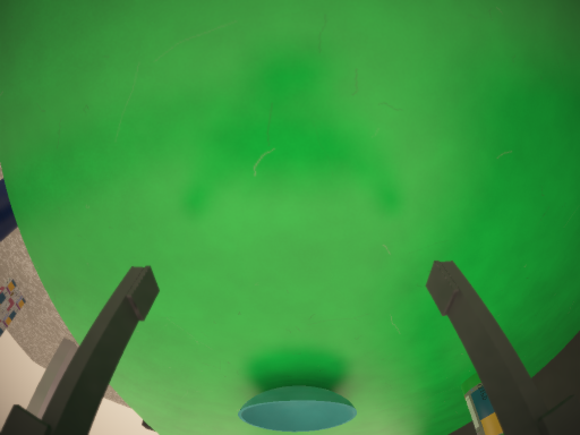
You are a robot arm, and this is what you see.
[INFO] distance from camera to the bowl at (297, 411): 0.224 m
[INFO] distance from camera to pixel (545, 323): 0.183 m
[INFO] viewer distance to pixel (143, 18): 0.071 m
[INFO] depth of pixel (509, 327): 0.174 m
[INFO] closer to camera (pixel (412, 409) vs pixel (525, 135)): Pixel (525, 135)
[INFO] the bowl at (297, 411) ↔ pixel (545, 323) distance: 0.301 m
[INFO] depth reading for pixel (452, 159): 0.100 m
